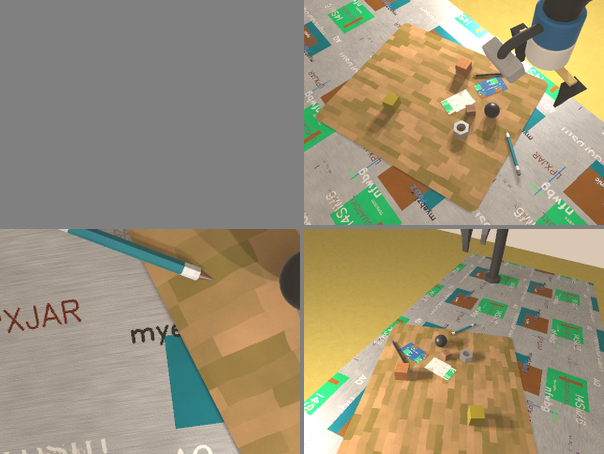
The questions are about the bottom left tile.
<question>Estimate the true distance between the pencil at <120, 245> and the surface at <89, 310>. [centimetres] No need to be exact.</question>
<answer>About 5 centimetres</answer>
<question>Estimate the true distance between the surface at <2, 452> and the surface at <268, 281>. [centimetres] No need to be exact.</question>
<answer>About 24 centimetres</answer>
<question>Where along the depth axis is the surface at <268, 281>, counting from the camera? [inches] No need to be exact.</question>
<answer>About 17 inches</answer>
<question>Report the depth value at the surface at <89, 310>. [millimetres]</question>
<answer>About 426 millimetres</answer>
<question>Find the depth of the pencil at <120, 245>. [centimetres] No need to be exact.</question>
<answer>About 40 centimetres</answer>
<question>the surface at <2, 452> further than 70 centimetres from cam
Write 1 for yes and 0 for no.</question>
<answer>0</answer>
